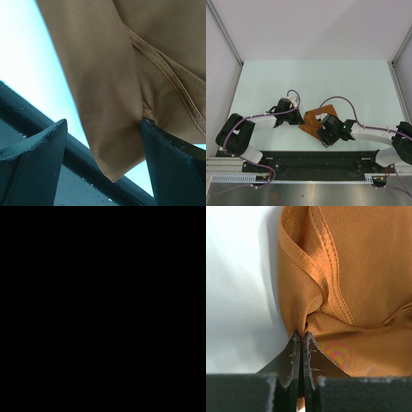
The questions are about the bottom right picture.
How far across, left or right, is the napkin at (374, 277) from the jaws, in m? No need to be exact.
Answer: right by 0.07
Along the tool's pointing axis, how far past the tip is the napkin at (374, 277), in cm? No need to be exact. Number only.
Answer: 7
